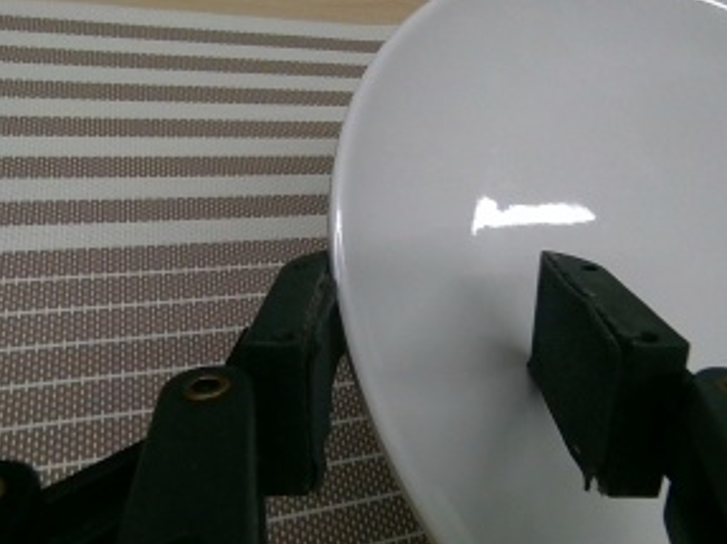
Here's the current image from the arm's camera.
Measured from the camera, the plate seen at (639, 130) is 16.5 centimeters away.
Looking at the spot at (188, 307) and the spot at (353, 64), the one further back is the spot at (353, 64).
The spot at (614, 36) sits 16.6 centimeters from the camera.
Looking at the spot at (36, 249) and the spot at (710, 150), what sits nearer the lens is the spot at (710, 150).
The z-distance from the camera to the spot at (3, 358) is 17.3 centimeters.
The spot at (353, 64) lies at a distance from the plate seen at (639, 130) of about 17.0 centimeters.
The spot at (705, 26) sits 17.0 centimeters from the camera.
In the real scene, the spot at (3, 358) and the spot at (188, 307) are separated by 5.6 centimeters, point to point.
